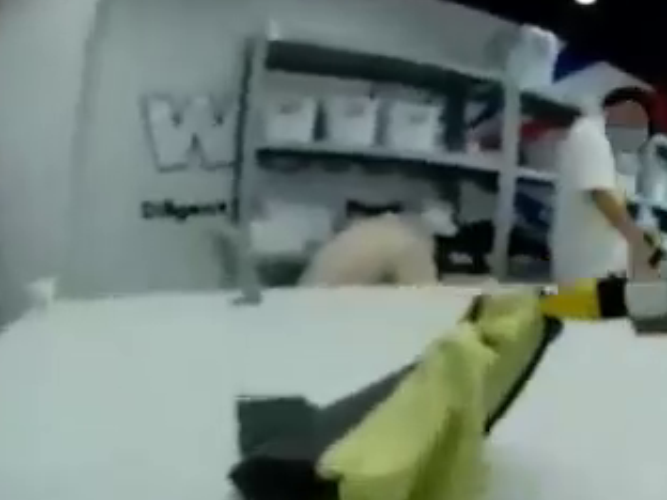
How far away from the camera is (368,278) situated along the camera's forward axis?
5.359 feet

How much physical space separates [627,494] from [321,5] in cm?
316.8

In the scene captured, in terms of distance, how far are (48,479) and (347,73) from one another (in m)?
2.807

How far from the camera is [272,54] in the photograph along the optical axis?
2398mm

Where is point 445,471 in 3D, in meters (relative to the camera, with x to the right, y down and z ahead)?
(0.071, 0.143, 0.263)

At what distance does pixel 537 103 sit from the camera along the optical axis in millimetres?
2836

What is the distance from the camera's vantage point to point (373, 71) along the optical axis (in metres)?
2.704

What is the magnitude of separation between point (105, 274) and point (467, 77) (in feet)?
8.272

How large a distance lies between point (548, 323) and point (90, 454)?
16.84 inches

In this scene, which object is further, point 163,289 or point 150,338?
point 163,289

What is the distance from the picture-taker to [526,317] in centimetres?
29.0

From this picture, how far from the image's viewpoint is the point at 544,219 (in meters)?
3.360

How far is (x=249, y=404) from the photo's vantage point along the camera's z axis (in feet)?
1.566

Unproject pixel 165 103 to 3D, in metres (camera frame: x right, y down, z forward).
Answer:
(-1.036, -0.922, 2.562)

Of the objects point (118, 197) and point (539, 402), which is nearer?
point (539, 402)

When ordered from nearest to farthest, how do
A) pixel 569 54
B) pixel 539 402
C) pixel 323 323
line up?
pixel 539 402, pixel 323 323, pixel 569 54

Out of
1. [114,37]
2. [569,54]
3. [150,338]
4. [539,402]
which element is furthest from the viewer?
[569,54]

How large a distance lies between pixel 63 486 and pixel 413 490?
1.002 ft

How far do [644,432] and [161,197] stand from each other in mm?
2671

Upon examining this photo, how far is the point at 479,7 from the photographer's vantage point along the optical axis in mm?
3186

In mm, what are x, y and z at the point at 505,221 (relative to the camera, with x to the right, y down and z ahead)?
(1022, -196, 2598)

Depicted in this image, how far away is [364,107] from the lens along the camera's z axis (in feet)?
7.751
